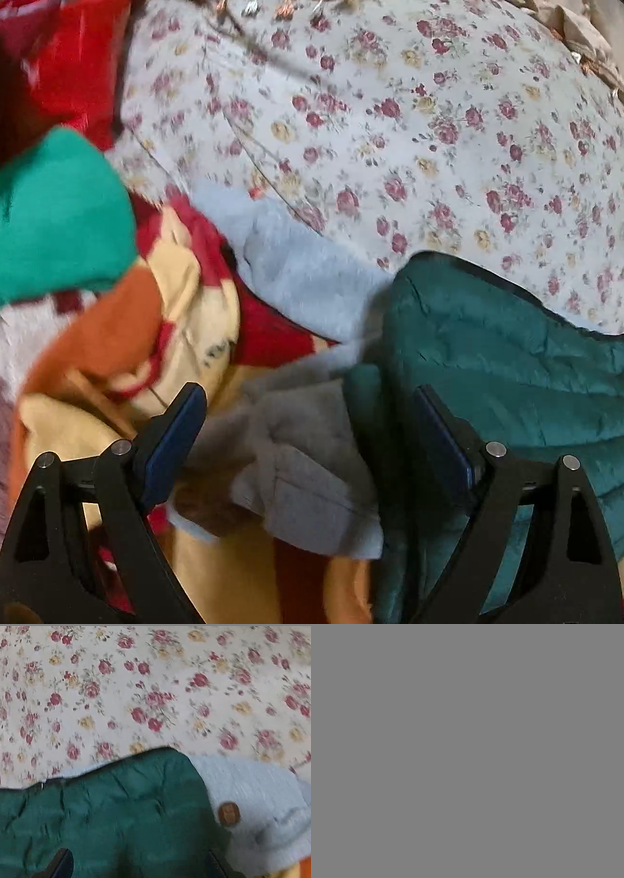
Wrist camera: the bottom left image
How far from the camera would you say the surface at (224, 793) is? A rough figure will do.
258 mm

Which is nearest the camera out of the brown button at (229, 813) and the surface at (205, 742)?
the brown button at (229, 813)

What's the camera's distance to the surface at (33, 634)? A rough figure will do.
337 mm

